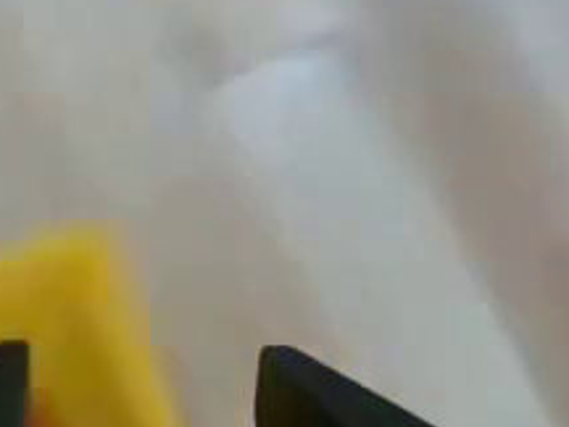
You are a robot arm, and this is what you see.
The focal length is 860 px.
Query: At what distance from the camera does the spot at pixel (54, 206) appear?
Result: Looks like 9.7 inches.
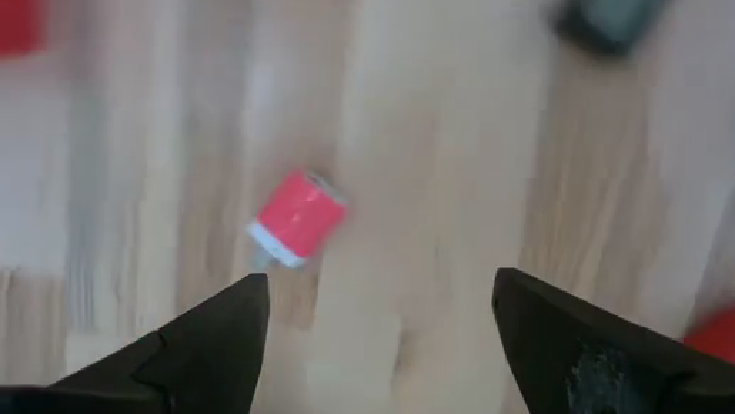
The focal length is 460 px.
Query: At what distance from the camera does the spot at pixel (82, 344) appear?
Result: Looks like 9.5 inches.
